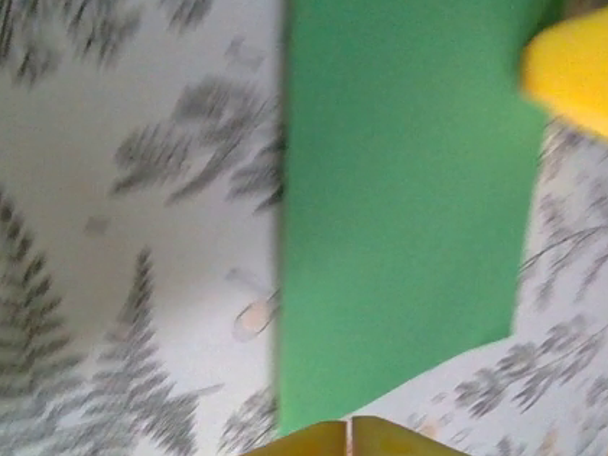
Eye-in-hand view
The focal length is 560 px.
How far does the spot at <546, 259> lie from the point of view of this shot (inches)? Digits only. 7.6
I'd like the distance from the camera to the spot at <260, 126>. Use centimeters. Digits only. 11.1
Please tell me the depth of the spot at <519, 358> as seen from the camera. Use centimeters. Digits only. 20.3
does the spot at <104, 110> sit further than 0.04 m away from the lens yes
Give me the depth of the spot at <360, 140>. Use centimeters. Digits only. 12.6
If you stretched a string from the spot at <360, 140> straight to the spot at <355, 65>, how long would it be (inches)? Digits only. 0.6
